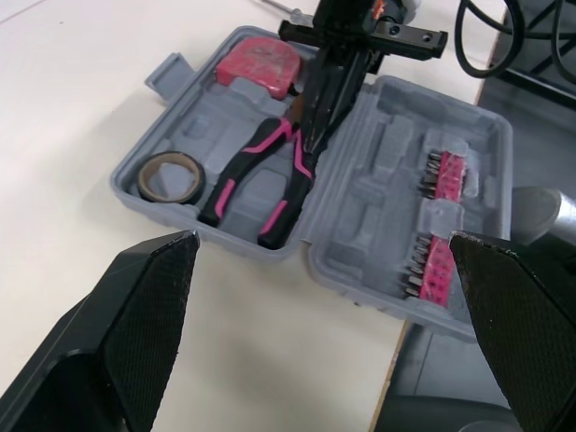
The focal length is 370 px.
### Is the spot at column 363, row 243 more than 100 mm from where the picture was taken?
Yes

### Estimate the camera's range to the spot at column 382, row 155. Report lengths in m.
Close to 0.27 m.

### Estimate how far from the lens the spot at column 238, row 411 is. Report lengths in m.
The depth is 0.18 m.

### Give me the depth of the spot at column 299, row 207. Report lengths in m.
0.23 m or so.

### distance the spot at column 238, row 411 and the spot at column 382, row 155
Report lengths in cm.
Looks like 19 cm.

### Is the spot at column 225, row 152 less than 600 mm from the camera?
Yes

